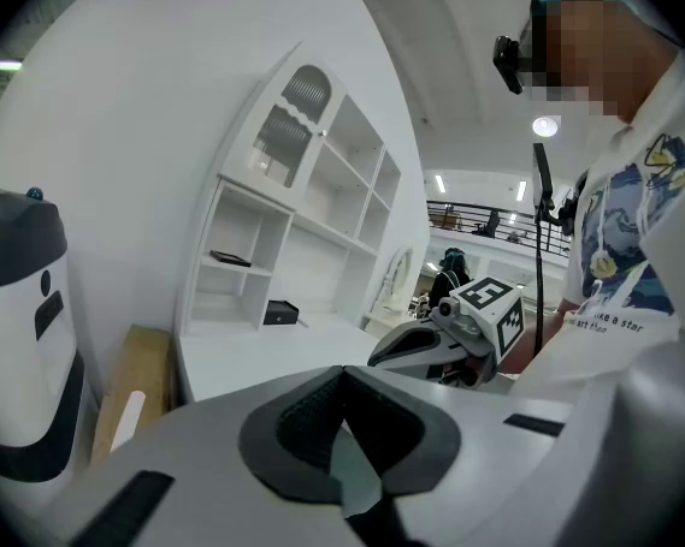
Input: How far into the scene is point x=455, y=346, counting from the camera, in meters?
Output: 0.170 meters.
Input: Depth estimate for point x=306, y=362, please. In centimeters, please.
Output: 57.6 centimeters.
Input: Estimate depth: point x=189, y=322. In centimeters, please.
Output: 45.3 centimeters.
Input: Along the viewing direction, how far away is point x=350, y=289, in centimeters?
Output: 125.4 centimeters.
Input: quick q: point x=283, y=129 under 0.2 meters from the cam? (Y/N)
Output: N.
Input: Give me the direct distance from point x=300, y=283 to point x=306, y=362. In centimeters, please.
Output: 55.4 centimeters.
